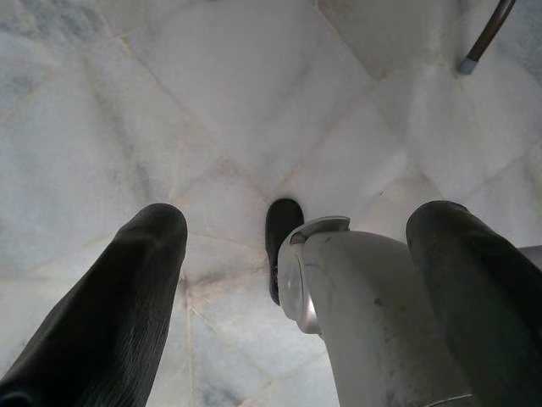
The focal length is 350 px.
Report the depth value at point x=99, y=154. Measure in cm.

Roughly 57.8 cm from the viewpoint.

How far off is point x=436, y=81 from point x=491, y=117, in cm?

12.0 cm or so.

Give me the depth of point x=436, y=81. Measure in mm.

Maybe 597 mm.

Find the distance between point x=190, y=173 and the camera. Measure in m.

About 0.586 m from the camera.

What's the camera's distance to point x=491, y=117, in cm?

Roughly 60.9 cm from the viewpoint.

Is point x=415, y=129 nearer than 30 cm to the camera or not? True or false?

false

